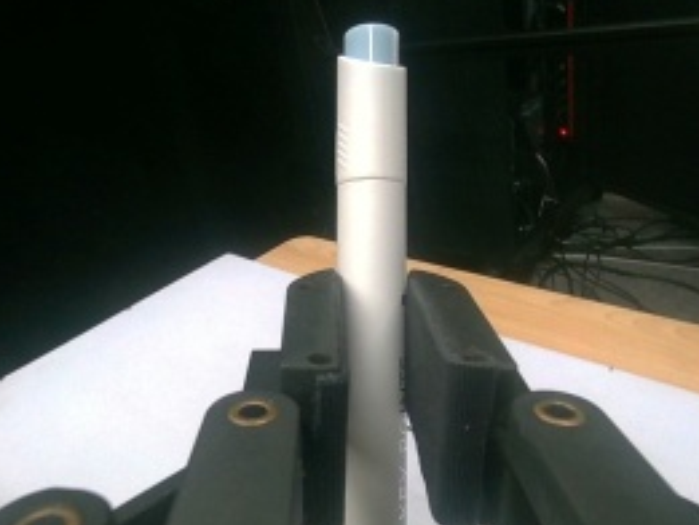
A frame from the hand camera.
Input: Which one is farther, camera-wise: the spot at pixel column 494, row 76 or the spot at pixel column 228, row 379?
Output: spot at pixel column 494, row 76
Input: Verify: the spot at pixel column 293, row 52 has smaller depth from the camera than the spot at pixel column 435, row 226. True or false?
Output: True
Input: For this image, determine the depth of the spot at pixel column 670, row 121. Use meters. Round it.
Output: 1.6
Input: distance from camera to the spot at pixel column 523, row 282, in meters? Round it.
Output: 1.7
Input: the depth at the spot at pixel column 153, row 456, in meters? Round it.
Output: 0.4
